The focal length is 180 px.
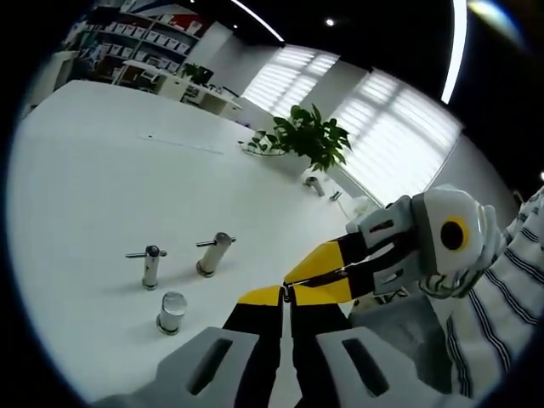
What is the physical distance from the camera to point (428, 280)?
7.40 inches

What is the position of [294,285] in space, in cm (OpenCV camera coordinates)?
(0.8, 5.2, 11.3)

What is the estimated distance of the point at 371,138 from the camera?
2.182 meters

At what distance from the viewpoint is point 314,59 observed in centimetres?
263.1

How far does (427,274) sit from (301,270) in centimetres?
12.3

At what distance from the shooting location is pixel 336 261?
124mm

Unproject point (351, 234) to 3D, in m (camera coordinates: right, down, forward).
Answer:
(0.053, 0.020, 0.133)

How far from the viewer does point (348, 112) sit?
2.331m

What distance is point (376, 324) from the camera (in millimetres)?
244

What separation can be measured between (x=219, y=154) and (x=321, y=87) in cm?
285.7

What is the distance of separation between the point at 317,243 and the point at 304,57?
393.7 centimetres

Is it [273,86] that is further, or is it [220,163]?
[273,86]

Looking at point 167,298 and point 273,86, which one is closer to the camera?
point 167,298

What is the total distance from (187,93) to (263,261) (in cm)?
441.6

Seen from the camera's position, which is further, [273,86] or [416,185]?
[273,86]

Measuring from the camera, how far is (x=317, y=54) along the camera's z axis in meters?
2.581

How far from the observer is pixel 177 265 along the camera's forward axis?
0.184 meters
